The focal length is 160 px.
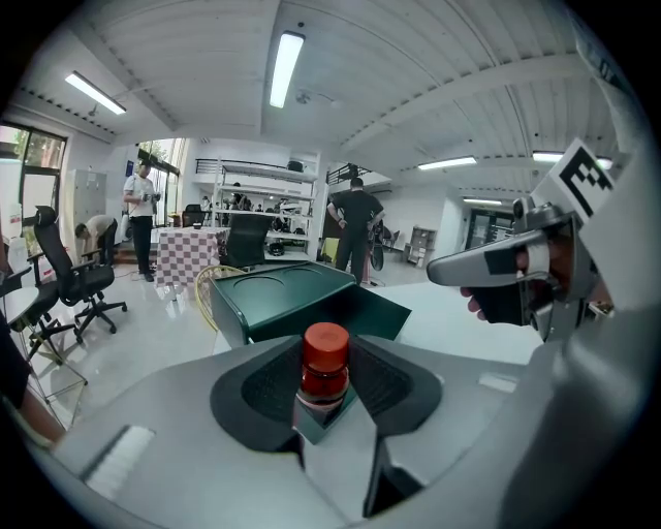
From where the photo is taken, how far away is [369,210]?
195.8 cm

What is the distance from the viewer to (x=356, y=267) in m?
2.17

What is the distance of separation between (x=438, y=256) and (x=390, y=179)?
9.875ft

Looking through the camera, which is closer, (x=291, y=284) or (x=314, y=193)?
(x=291, y=284)

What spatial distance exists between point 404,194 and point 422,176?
4.115ft

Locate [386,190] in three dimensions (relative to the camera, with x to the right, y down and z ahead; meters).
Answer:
(2.440, -2.869, 5.823)

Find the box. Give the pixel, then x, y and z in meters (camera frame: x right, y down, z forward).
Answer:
[293, 301], at (-0.048, 0.059, 0.221)

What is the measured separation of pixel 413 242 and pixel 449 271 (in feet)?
18.88

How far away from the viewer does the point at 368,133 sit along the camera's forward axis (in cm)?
243.5

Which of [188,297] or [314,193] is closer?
[188,297]

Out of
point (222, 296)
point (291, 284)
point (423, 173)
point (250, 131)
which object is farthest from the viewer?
point (423, 173)

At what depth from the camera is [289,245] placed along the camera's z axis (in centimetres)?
374.2

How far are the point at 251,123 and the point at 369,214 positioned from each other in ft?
10.12

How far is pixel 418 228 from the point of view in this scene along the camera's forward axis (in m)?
4.82

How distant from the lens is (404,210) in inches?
207.76

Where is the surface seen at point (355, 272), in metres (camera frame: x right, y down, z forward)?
(0.411, 0.161, 2.191)

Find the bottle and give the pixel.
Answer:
(322, 380)

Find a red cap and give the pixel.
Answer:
[324,347]

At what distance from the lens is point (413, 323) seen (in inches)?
13.18

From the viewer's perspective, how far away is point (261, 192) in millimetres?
2708
